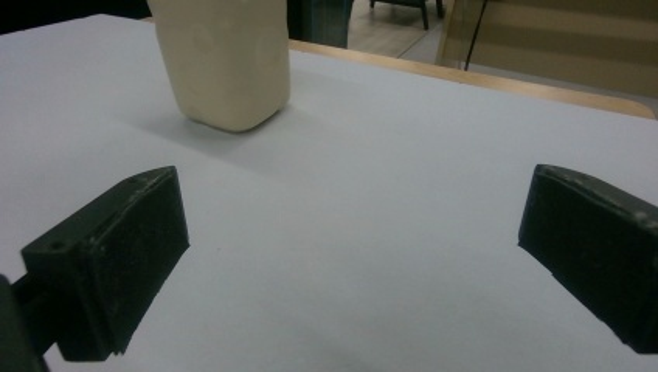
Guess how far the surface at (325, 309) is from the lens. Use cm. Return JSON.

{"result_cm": 15.9}

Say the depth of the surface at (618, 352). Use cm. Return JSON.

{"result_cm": 14.2}

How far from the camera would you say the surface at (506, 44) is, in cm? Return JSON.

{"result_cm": 134.6}

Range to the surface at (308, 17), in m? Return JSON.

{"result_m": 1.561}

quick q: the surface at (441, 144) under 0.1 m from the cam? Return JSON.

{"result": false}

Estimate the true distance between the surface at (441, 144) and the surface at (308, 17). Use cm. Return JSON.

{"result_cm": 150.3}

